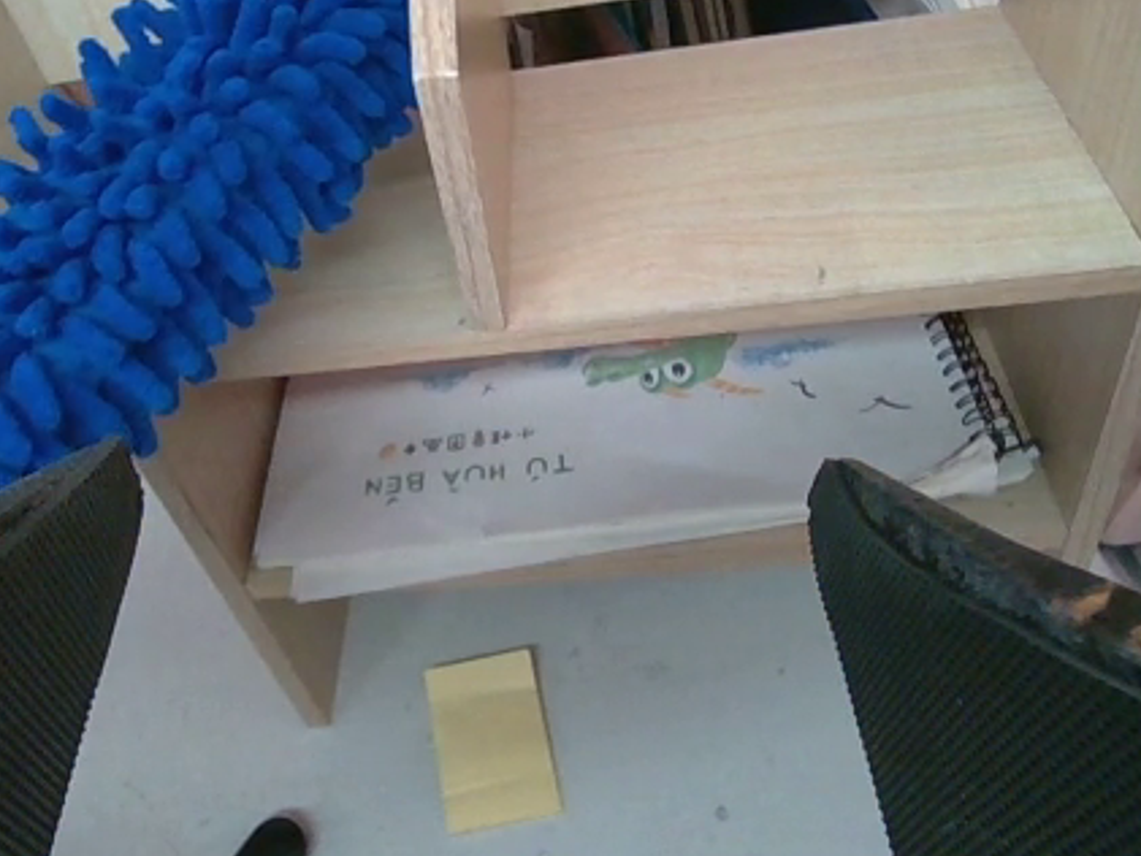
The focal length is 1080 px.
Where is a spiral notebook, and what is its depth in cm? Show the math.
Location: (429, 472)
Edge pixels: (266, 495), (1001, 390)
Size in pixels = sqrt((1001 - 266)**2 + (495 - 390)**2) = 742 px
True size ~ 29.3 cm
Depth = focal length * true size / size in pixels = 1080 * 29.3 / 742 = 42.6 cm
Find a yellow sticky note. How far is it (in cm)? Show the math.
Location: (483, 702)
Edge pixels: (474, 658), (506, 823)
Size in pixels = sqrt((506 - 474)**2 + (823 - 658)**2) = 168 px
True size ~ 7.7 cm
Depth = focal length * true size / size in pixels = 1080 * 7.7 / 168 = 49.5 cm
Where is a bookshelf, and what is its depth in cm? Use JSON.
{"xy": [1014, 163], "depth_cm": 32.9}
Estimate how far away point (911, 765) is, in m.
0.115
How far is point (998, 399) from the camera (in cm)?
40.8
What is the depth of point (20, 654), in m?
0.112
